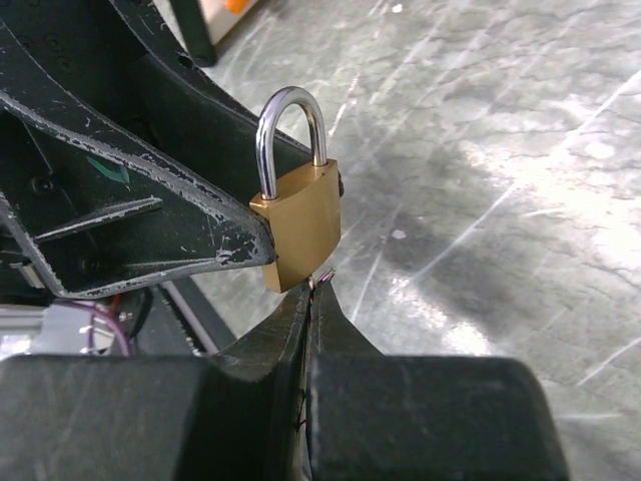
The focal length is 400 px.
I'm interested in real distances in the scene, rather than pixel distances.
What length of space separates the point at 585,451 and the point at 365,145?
18.4cm

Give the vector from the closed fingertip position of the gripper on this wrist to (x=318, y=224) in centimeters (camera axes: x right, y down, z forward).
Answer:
(0.2, -2.3, -2.2)

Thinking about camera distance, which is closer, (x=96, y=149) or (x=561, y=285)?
(x=96, y=149)

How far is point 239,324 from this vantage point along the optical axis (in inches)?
12.04

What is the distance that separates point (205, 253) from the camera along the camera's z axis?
118 millimetres

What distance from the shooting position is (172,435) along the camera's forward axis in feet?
0.099

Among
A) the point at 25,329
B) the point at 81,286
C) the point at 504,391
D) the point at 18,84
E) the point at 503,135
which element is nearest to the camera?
the point at 504,391

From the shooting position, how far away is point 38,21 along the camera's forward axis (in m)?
0.132

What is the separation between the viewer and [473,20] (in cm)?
20.6

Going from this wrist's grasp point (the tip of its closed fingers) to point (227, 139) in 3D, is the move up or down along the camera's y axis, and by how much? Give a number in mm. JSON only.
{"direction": "up", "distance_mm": 55}

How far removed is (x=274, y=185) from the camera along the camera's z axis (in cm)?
11.2

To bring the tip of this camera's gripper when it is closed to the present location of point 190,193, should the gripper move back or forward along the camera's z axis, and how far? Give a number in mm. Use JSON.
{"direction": "back", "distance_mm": 40}

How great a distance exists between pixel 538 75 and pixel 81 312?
0.615 m

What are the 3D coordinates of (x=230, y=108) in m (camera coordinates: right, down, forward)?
(-0.035, -0.047, 0.143)

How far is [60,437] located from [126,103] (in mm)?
157

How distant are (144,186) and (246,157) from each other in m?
0.042

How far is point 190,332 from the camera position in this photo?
1.174 ft

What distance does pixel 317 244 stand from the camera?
0.129 m

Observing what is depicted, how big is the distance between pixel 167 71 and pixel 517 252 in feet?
0.529

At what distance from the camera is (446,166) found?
0.670ft

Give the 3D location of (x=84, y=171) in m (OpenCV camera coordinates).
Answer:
(-0.078, -0.021, 0.125)

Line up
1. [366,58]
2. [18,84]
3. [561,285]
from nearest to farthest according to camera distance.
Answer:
[18,84], [561,285], [366,58]

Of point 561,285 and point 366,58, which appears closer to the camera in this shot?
point 561,285

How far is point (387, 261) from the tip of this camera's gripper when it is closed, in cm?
8.1

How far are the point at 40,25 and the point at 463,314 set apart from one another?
0.202 m

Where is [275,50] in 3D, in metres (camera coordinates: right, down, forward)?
(-0.043, -0.157, 0.327)

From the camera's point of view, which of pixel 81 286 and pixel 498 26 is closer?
pixel 81 286
